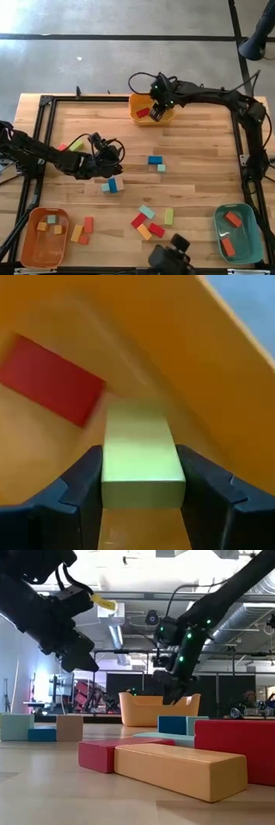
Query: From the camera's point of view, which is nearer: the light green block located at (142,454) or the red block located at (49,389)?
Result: The light green block.
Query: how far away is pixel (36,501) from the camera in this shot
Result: 59 mm.
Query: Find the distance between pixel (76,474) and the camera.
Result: 76 mm.
